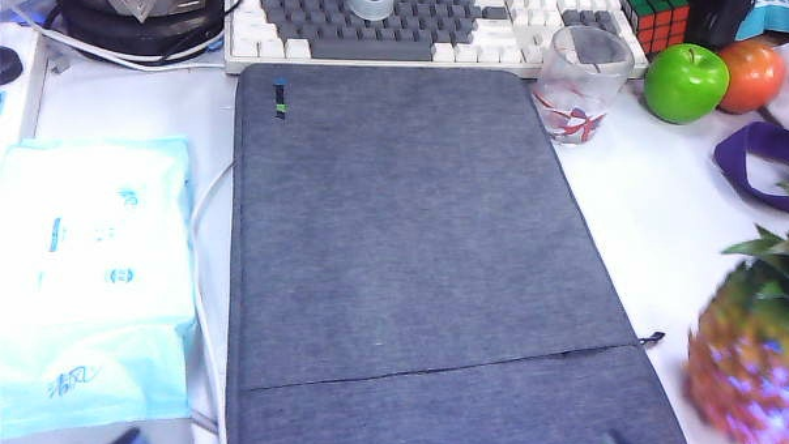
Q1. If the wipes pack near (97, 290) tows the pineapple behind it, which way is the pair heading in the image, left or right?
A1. left

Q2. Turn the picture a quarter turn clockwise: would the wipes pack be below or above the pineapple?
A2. above

